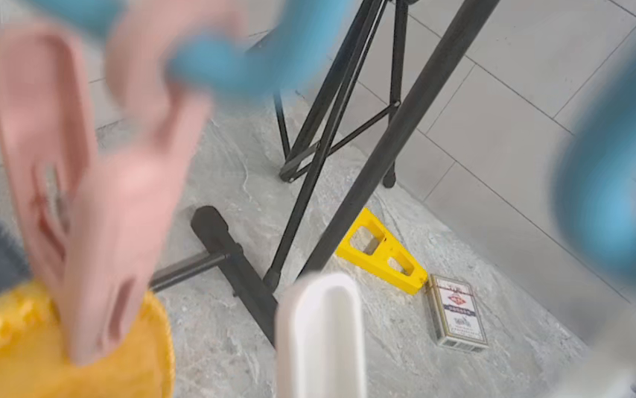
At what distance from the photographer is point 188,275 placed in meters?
0.520

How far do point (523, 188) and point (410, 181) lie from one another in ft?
0.556

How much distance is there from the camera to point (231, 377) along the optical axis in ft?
1.547

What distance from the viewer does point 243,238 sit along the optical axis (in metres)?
0.594

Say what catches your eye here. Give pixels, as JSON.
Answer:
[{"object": "pink clip", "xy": [98, 236]}]

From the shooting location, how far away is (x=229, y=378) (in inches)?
18.50

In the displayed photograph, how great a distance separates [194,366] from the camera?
18.17 inches

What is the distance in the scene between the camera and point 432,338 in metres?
0.627

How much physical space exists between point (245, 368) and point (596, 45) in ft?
1.822

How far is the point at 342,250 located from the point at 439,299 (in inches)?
5.37

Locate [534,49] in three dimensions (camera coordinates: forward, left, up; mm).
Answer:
(722, -268, 175)

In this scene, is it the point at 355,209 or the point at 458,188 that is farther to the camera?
the point at 458,188

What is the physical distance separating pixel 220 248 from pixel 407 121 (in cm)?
28.0

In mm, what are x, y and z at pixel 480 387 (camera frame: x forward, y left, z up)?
(610, -183, -209)

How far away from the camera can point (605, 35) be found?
67.9 centimetres

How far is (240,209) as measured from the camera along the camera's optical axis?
2.040 feet
